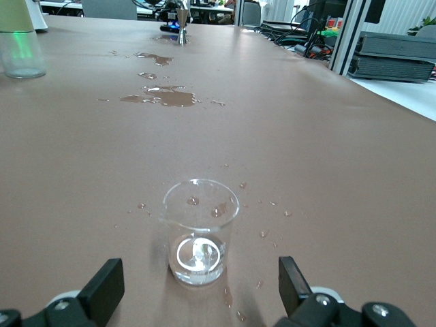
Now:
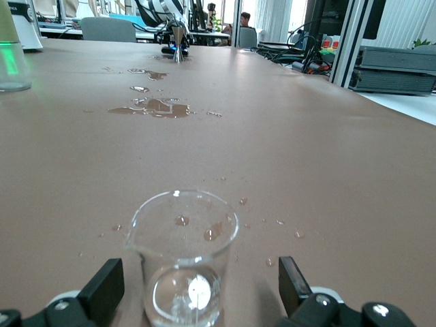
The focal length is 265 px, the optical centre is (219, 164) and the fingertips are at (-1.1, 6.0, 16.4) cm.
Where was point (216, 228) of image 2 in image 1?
[222, 207]
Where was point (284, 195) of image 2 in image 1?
[278, 180]
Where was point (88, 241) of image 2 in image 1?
[119, 216]
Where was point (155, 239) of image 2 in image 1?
[177, 215]
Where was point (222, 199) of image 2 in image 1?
[226, 185]
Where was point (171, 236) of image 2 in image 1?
[186, 212]
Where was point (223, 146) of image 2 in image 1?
[226, 135]
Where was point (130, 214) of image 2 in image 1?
[152, 196]
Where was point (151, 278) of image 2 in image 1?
[175, 242]
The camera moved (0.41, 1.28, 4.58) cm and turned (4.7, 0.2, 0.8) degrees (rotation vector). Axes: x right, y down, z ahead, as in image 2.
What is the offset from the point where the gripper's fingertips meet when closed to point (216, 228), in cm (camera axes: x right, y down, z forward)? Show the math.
In image 1: (222, 207)
Lens distortion: small
With the camera's turn undone = (222, 207) rotated by (-4.7, -0.2, -0.8) degrees = (222, 230)
Shift in x = 222 - 216 = 6 px, too small to triangulate
Depth ~ 20.9 cm
Right of the camera = (x - centre x) * depth / focal length = (216 - 219) * 20.9 / 265 = -0.2 cm
Down from the camera = (y - centre y) * depth / focal length = (228 - 164) * 20.9 / 265 = 5.0 cm
From the fingertips = (right, down, depth) - fingertips = (-0.2, 5.0, 20.9) - (-1.1, 6.0, 16.4) = (0.9, -1.0, 4.5) cm
Is that point where the fingertips would close? no
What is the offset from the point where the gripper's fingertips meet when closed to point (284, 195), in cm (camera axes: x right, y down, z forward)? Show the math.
In image 1: (278, 180)
Lens distortion: small
With the camera's turn undone = (278, 180) rotated by (-4.7, -0.2, -0.8) degrees = (278, 201)
Shift in x = 278 - 284 = -6 px, too small to triangulate
Depth ~ 25.7 cm
Right of the camera = (x - centre x) * depth / focal length = (284 - 219) * 25.7 / 265 = 6.3 cm
Down from the camera = (y - centre y) * depth / focal length = (195 - 164) * 25.7 / 265 = 3.0 cm
From the fingertips = (right, down, depth) - fingertips = (6.3, 3.0, 25.7) - (-1.1, 6.0, 16.4) = (7.4, -3.0, 9.3) cm
Is that point where the fingertips would close? no
